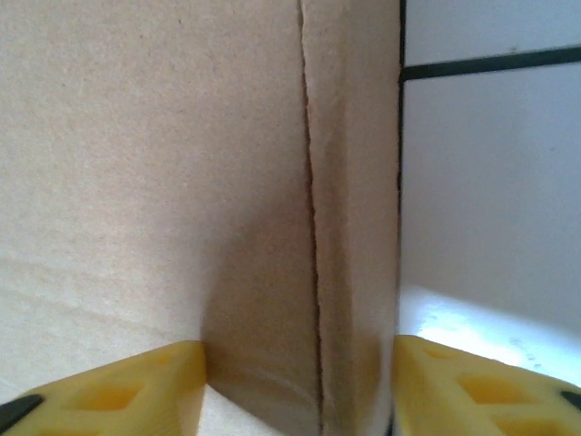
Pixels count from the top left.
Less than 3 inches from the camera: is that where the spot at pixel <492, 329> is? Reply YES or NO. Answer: NO
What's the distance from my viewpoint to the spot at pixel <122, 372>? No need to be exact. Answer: 3 inches
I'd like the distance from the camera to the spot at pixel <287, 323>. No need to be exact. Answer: 3 inches
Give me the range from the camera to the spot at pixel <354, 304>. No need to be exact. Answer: 3 inches
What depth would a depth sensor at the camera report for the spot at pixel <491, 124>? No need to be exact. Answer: 4 inches
